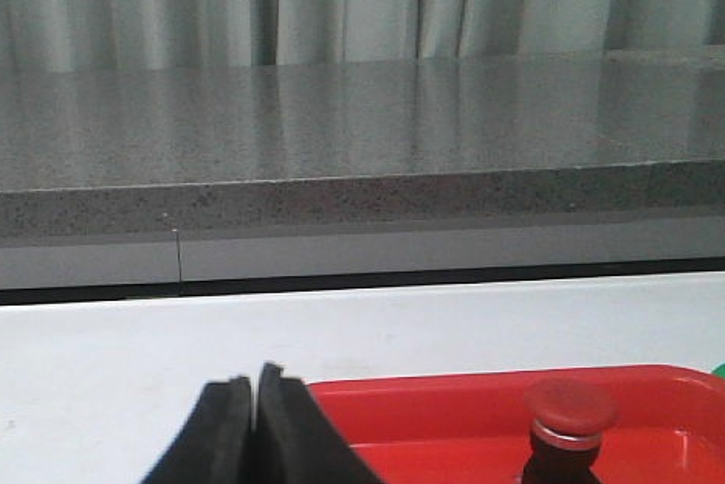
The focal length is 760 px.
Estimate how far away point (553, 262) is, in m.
0.649
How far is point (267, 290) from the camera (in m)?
0.656
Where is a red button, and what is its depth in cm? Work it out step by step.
Pixel: (569, 407)
Endpoints: (529, 407), (614, 407)
Size in pixels = 614 − 529 = 85 px
Physical size ≈ 3.5 cm
Depth = focal length × physical size ÷ size in pixels = 760 × 3.5 ÷ 85 = 31.3 cm
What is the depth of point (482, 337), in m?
0.559
